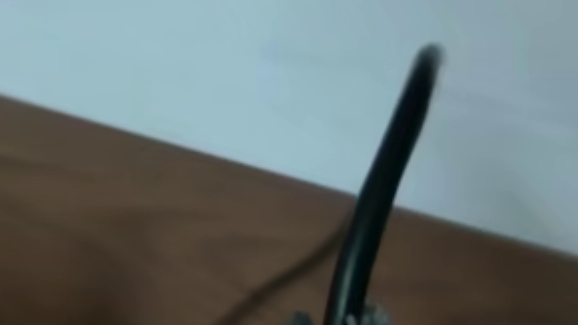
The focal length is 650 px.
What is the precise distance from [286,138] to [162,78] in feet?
0.40

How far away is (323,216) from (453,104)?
0.17 m

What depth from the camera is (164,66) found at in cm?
55.9

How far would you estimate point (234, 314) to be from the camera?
523 mm

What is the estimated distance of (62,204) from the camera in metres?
0.61

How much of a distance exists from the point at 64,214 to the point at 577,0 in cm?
46.3

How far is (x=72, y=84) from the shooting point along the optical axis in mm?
626

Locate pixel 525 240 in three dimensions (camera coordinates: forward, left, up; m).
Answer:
(0.543, -0.201, -0.066)

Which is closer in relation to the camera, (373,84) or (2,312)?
(373,84)

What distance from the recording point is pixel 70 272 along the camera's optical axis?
55.8 centimetres

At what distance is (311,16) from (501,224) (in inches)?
9.46

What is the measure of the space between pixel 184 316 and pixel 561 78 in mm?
334

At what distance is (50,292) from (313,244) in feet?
0.73

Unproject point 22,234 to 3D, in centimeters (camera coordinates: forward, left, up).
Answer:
(58.8, 23.6, -6.3)

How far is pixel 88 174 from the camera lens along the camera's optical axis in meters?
0.64

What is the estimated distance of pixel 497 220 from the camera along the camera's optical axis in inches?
21.28

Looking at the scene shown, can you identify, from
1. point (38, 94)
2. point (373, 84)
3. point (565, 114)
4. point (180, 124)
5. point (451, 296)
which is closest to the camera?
point (565, 114)

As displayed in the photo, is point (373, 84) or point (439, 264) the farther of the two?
point (439, 264)

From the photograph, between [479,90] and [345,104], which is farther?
[345,104]

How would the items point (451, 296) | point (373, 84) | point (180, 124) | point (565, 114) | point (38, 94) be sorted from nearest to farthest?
point (565, 114) → point (373, 84) → point (451, 296) → point (180, 124) → point (38, 94)

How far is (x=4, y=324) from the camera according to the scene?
20.64 inches

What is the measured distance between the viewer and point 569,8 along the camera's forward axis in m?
0.38

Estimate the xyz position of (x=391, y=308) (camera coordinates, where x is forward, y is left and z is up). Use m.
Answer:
(0.519, -0.083, -0.116)
